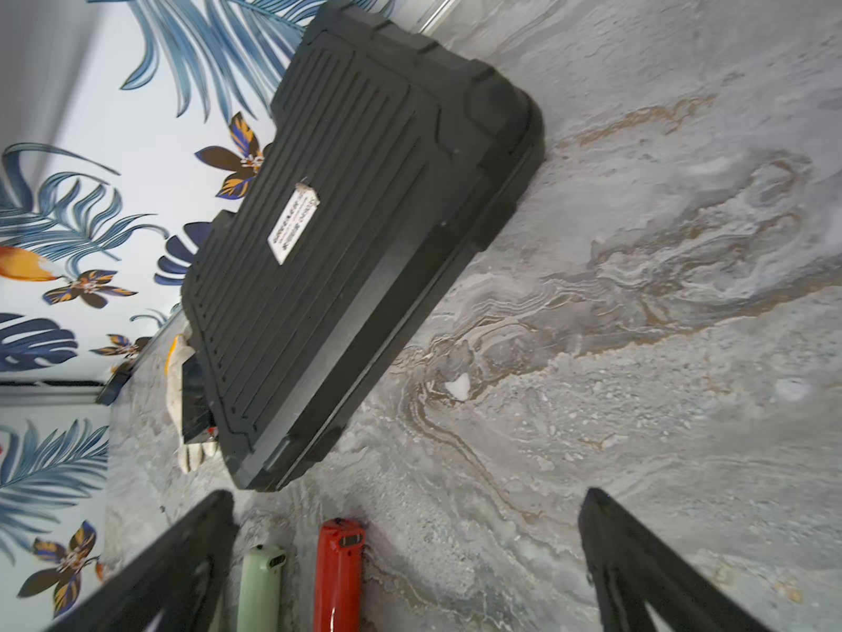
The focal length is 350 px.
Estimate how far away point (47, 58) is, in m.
0.324
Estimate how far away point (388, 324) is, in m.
0.258
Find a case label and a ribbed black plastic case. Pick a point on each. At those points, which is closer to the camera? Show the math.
Case label: at (304, 200), depth ≈ 30.2 cm
Ribbed black plastic case: at (412, 137), depth ≈ 23.4 cm
Compare the depths: 23.4 < 30.2
Closer: ribbed black plastic case
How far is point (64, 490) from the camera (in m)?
0.708
